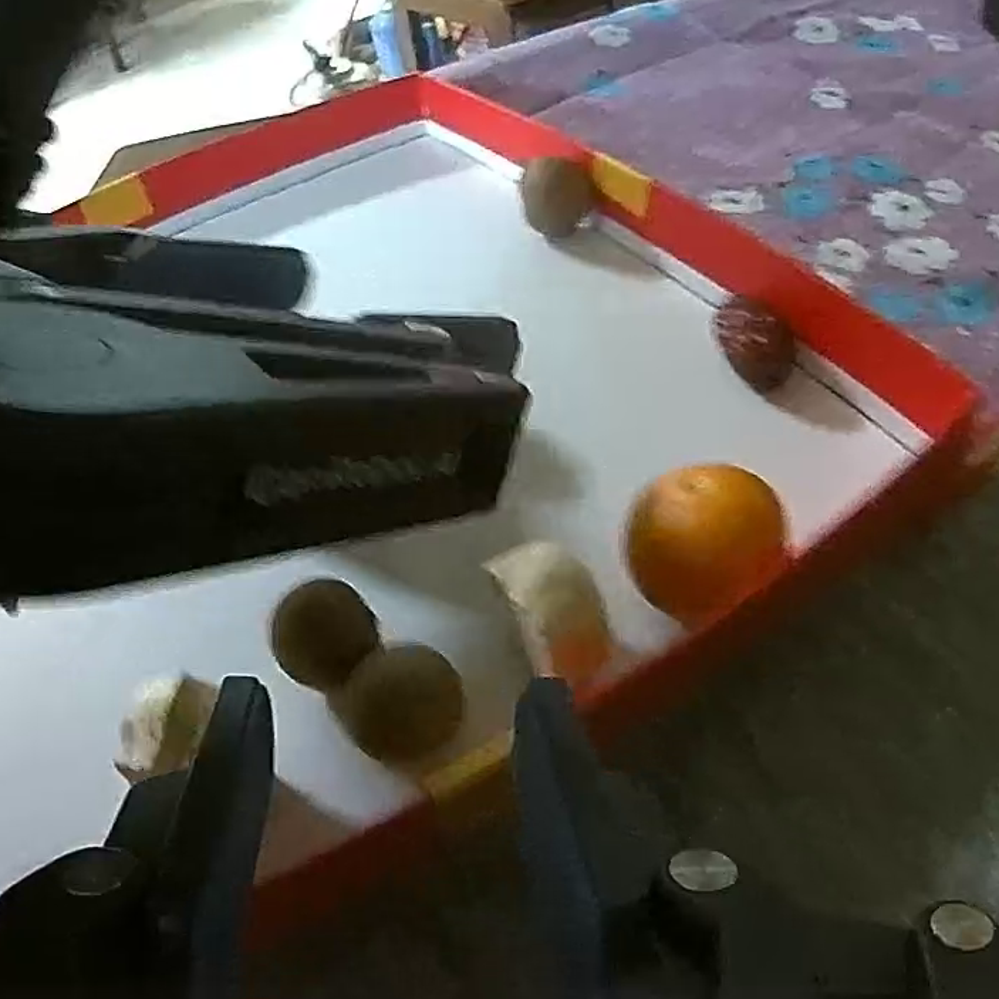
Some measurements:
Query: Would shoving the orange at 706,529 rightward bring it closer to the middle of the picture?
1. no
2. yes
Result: 1
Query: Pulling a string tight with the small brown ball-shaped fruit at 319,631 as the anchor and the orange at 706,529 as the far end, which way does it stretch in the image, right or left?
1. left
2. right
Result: 2
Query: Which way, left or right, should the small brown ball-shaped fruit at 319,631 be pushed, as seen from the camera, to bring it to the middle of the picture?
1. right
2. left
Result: 1
